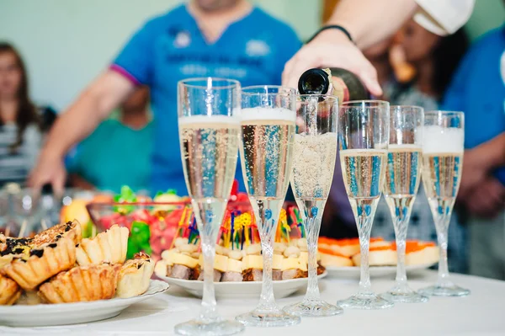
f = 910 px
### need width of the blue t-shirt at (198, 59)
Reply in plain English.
The blue t-shirt at (198, 59) is roughly 474 mm across.

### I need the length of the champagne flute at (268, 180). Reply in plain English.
The estimate for the length of the champagne flute at (268, 180) is 222 mm.

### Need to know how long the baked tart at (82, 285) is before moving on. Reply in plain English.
Judging from the image, the baked tart at (82, 285) is about 72 mm long.

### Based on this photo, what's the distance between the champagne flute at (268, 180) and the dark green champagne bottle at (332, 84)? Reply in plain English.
Between the champagne flute at (268, 180) and the dark green champagne bottle at (332, 84), the distance is 214 mm.

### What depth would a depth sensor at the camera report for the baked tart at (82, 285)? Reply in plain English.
The baked tart at (82, 285) sits 811 mm from the camera.

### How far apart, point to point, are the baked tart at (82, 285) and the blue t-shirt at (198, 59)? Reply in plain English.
Measured point to point, the baked tart at (82, 285) and the blue t-shirt at (198, 59) are 1481 mm apart.

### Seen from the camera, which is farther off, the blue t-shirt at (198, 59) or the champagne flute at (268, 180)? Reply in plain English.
When the blue t-shirt at (198, 59) and the champagne flute at (268, 180) are compared by camera distance, the farther is the blue t-shirt.

